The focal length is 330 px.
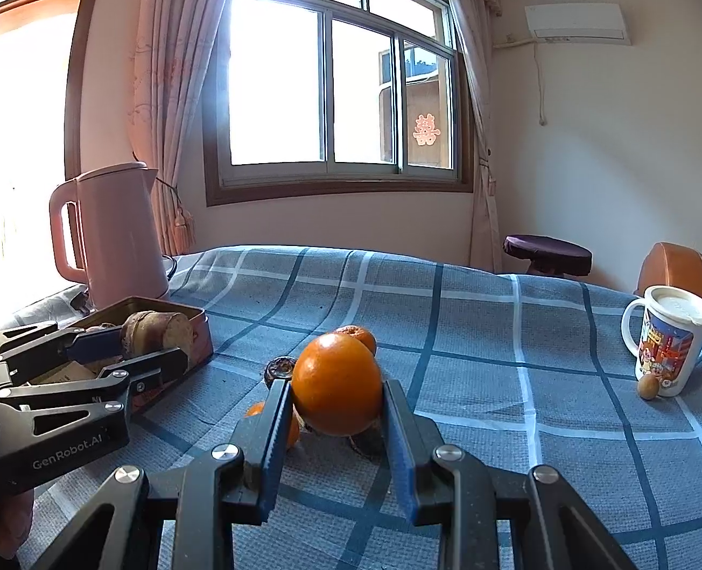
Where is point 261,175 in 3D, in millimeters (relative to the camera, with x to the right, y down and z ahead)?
(-385, -481, 1351)

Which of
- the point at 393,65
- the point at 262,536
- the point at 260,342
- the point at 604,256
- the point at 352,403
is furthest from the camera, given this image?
the point at 604,256

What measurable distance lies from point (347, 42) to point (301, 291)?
1675 mm

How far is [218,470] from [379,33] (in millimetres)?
2152

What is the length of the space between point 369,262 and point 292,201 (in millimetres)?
1036

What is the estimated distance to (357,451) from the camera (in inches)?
8.16

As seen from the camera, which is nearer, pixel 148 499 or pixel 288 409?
pixel 148 499

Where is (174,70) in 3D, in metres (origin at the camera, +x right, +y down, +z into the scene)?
(-0.587, -0.753, 0.838)

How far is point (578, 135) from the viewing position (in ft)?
5.813

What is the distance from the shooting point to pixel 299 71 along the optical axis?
1351 mm

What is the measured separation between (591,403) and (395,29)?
2.121m

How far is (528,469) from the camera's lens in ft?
0.579

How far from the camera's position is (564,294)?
362 millimetres

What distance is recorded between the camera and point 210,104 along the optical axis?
1.061 meters

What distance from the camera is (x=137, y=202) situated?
1.324 ft

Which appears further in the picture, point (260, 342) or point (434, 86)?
point (434, 86)

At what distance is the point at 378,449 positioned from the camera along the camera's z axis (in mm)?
198
